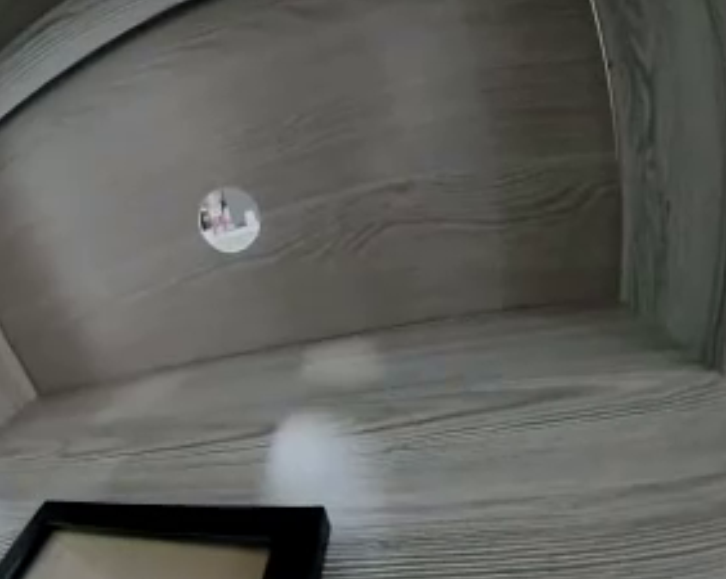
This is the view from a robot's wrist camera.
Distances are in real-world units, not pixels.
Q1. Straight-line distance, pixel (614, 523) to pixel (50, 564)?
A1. It comes to 222 millimetres.

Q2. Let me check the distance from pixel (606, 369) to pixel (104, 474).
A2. Around 308 millimetres, point to point.

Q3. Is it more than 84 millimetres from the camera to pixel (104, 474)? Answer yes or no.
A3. Yes

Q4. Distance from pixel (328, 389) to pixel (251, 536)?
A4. It comes to 138 millimetres.

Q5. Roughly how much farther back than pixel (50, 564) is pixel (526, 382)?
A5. Close to 120 millimetres.

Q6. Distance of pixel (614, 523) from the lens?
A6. Approximately 116 millimetres.

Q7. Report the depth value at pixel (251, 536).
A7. It's 105 millimetres away.

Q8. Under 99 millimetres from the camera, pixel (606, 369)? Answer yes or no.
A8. No

